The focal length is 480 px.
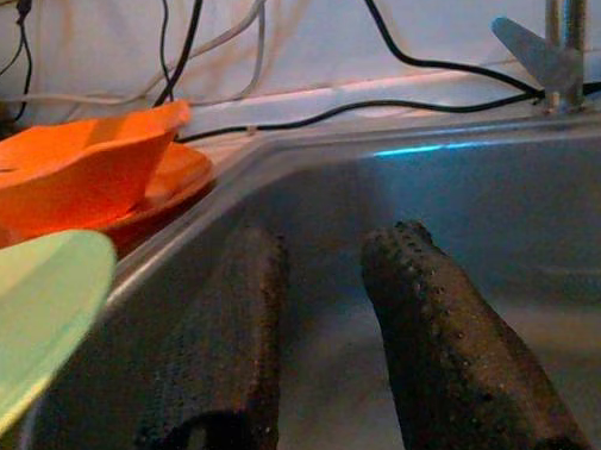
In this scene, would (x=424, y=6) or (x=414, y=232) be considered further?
(x=424, y=6)

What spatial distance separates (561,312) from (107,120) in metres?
0.425

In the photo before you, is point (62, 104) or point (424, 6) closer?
point (424, 6)

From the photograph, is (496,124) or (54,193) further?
(496,124)

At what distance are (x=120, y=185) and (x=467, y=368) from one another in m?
0.287

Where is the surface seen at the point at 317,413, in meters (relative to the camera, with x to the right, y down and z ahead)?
(0.013, 0.147, 0.380)

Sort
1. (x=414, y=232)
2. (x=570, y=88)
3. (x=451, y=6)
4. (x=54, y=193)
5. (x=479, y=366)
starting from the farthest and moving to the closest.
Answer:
(x=451, y=6) > (x=570, y=88) > (x=54, y=193) > (x=414, y=232) > (x=479, y=366)

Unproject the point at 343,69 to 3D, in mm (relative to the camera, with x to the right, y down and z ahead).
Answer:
(44, -160, 482)

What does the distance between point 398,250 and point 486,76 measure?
389mm

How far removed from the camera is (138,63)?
548 mm

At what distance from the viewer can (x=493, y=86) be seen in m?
0.422

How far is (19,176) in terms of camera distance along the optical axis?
0.263m

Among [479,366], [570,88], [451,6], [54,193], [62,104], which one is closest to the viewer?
[479,366]

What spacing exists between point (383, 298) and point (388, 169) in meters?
0.319

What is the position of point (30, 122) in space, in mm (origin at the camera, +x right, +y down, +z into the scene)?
(-376, -144, 652)

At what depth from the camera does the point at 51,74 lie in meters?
0.609

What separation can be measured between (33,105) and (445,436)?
71.9 cm

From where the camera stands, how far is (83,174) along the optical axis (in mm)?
278

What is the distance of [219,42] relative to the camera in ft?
1.586

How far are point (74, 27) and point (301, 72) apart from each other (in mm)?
292

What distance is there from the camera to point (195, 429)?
0.058 metres

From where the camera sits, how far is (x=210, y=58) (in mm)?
513

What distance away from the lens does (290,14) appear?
46.3 centimetres
